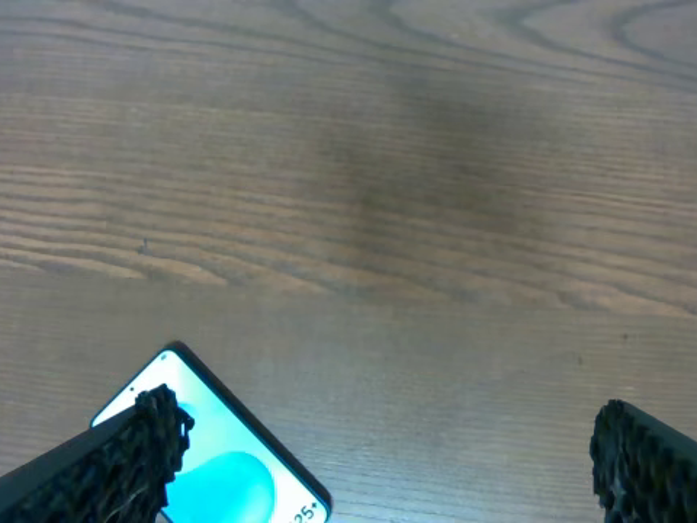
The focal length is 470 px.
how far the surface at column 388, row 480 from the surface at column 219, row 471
10.9 centimetres
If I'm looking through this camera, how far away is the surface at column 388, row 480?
30.9 centimetres
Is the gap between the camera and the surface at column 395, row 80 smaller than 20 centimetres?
no
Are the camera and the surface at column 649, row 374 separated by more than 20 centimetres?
yes
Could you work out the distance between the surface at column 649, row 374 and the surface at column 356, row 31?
35.3 centimetres
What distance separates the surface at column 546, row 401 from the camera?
31.4 centimetres
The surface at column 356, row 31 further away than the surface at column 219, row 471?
yes
